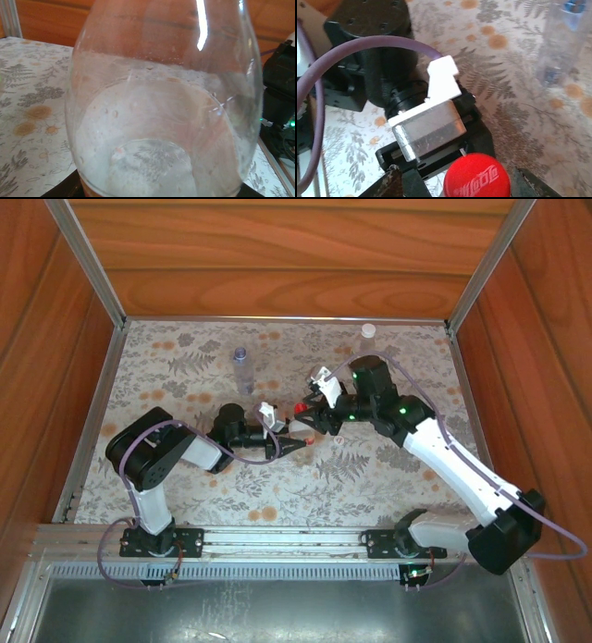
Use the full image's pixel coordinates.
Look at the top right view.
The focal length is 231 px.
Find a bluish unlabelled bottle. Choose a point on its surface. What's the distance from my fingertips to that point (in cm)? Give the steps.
Where the fingertips would meet: pixel (457, 180), depth ≈ 9.6 cm
Bluish unlabelled bottle: pixel (566, 30), depth ≈ 29.4 cm
Ahead = object depth - fingertip depth = 29.4 - 9.6 = 19.8 cm
Right of the fingertips ≈ 14.6 cm
Down from the fingertips ≈ -12.6 cm
Distance = √(ahead² + right² + down²) = √(19.8² + 14.6² + (-12.6)²) = 27.6 cm
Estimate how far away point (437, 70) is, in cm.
15.7
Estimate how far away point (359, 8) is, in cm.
18.6
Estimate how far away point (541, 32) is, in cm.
46.6
